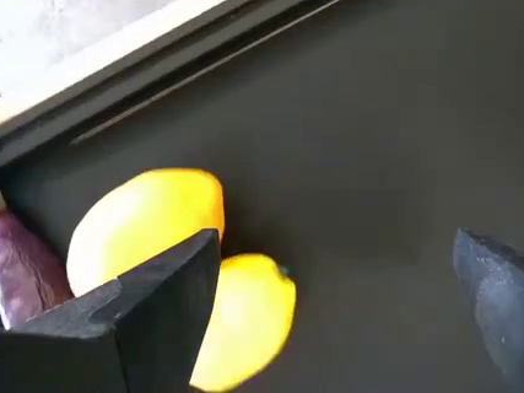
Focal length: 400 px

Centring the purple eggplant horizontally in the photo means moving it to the right.
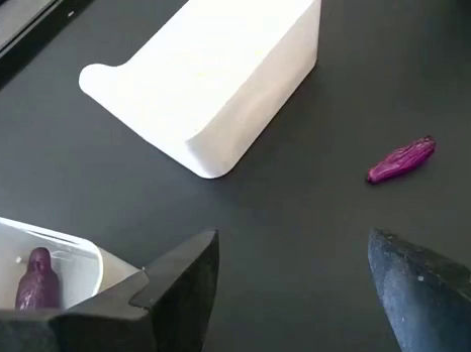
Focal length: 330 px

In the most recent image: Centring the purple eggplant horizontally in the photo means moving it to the left.
